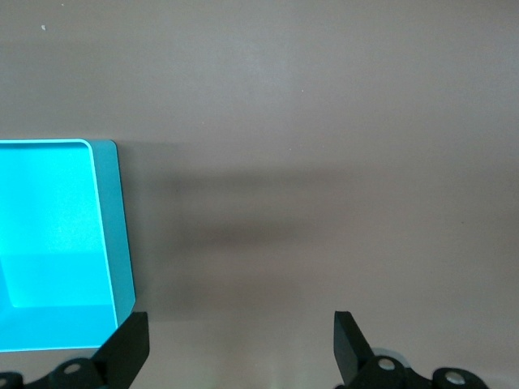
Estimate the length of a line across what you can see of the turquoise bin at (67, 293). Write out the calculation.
Physical size ≈ 32.7 cm
Edge pixels: (67, 139), (67, 348)
Apparent size = 348 - 139 = 209 px
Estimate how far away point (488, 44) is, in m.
0.480
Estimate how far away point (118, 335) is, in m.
0.126
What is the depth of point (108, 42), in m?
0.456
